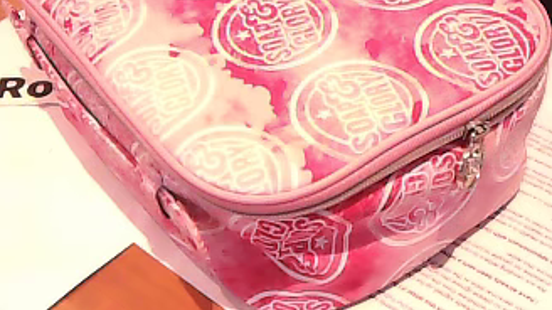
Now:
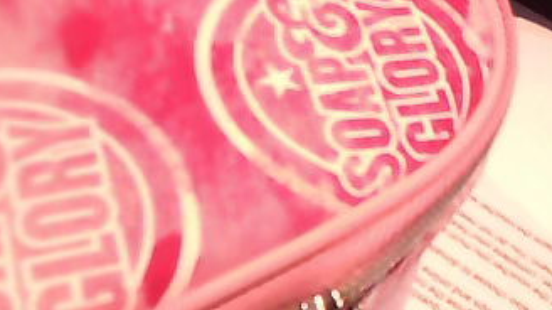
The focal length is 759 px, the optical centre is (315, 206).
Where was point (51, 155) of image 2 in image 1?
[373, 84]
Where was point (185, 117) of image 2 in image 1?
[415, 69]
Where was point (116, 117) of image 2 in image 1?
[391, 71]
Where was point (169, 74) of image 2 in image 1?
[407, 56]
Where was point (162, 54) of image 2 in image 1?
[403, 50]
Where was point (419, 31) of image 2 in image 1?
[505, 28]
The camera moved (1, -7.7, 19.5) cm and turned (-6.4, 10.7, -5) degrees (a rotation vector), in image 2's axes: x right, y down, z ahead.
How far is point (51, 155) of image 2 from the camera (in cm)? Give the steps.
Same point in image 1: (373, 84)
Lens distortion: small
Corrected for the turn = (373, 84) rotated by (6.4, -10.7, 5) degrees = (245, -6)
Shift in x = 245 - 51 = 194 px
Pixels from centre = 245 - 315 = -70 px
Depth = (focal length * move right - pixels from centre * move ahead) / shift = (759 * 1 - (-70) * 19.5) / 194 = (759 - (-1365)) / 194 = 2124 / 194 = 10.9 cm
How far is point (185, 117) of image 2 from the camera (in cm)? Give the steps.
Same point in image 1: (415, 69)
Lens distortion: small
Corrected for the turn = (415, 69) rotated by (6.4, -10.7, 5) degrees = (289, -16)
Shift in y = -16 - 117 = -133 px
Pixels from centre = -16 - 206 = -222 px
Depth = (focal length * move down - pixels from centre * move ahead) / shift = (759 * (-7.7) - (-222) * 19.5) / (-133) = (-5844.3 - (-4329)) / (-133) = -1515.3 / (-133) = 11.4 cm
